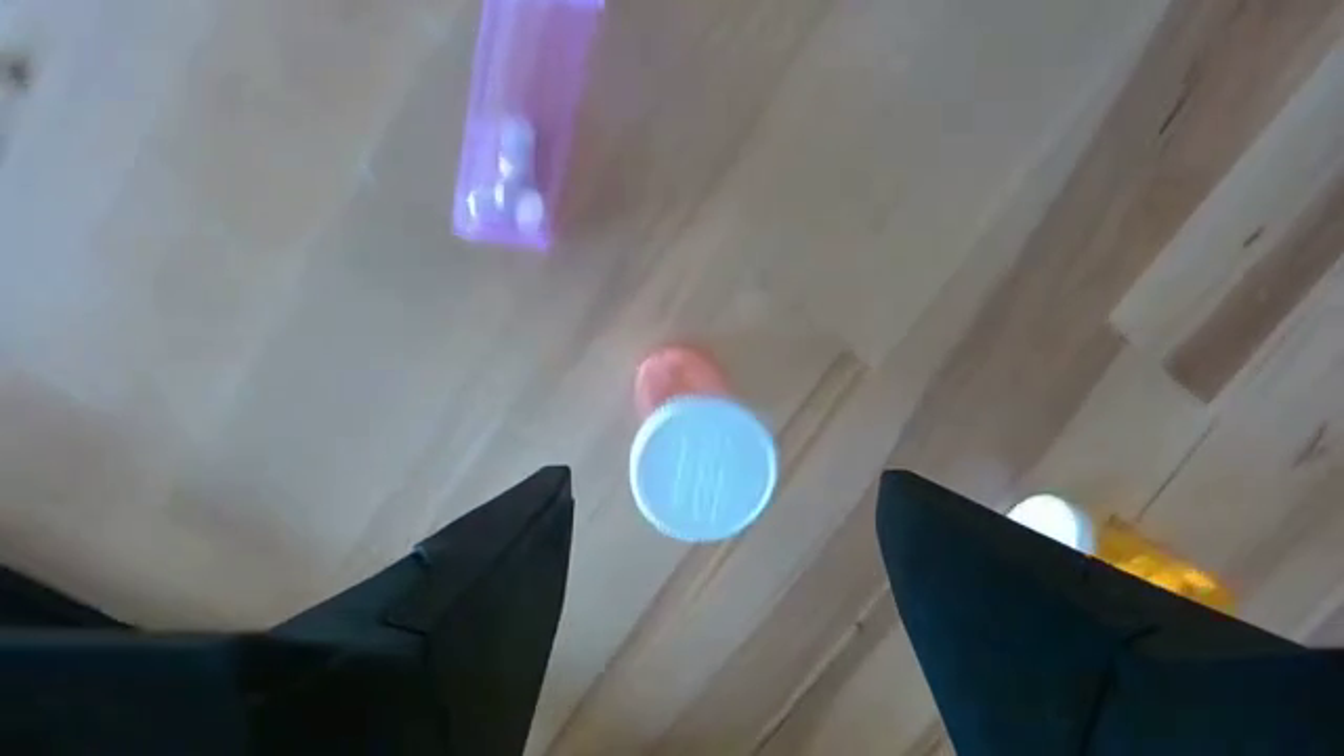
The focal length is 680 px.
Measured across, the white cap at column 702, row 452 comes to 25 millimeters.
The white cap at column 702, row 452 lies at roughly 114 millimeters from the camera.
